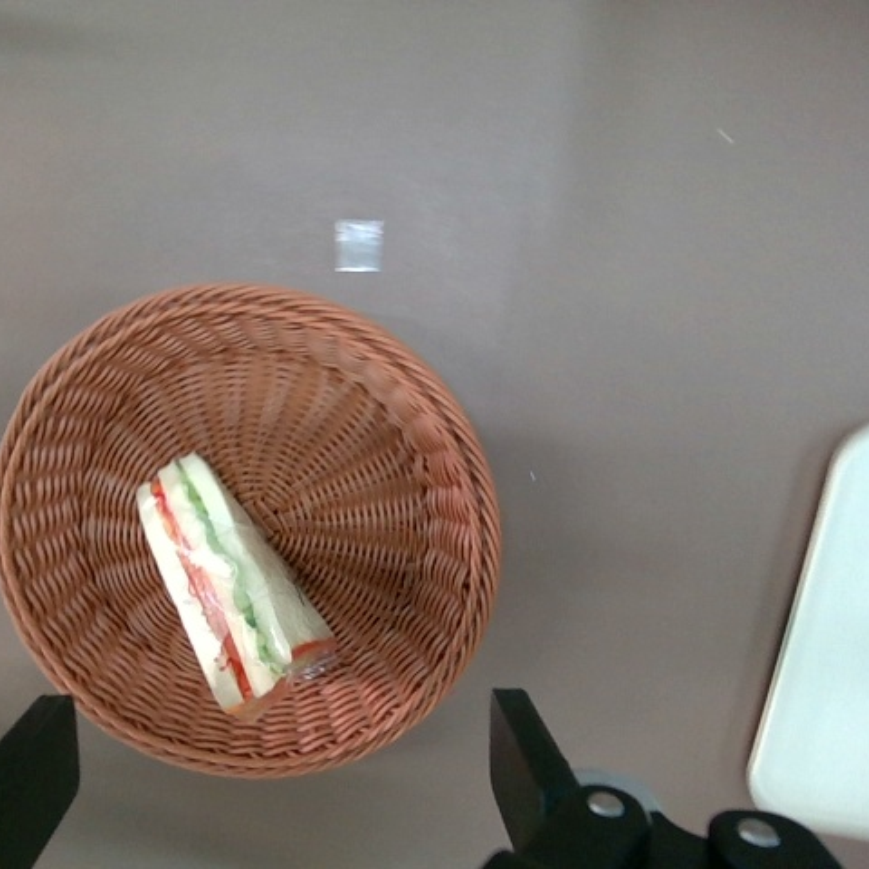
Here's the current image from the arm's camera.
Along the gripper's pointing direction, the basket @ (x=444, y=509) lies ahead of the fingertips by 25.1 centimetres.
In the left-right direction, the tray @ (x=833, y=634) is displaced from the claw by 33.2 centimetres to the right.
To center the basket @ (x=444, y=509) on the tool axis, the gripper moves 8.1 centimetres to the right and 2.8 centimetres down.
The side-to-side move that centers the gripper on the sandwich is 4.0 centimetres to the left.
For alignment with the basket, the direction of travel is right.
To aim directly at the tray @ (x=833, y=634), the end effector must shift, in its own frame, down.
